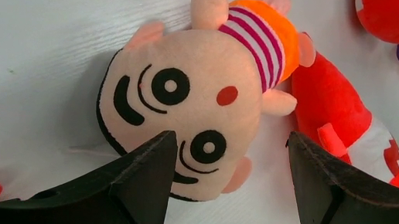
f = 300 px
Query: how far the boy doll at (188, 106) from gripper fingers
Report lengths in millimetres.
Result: 35 mm
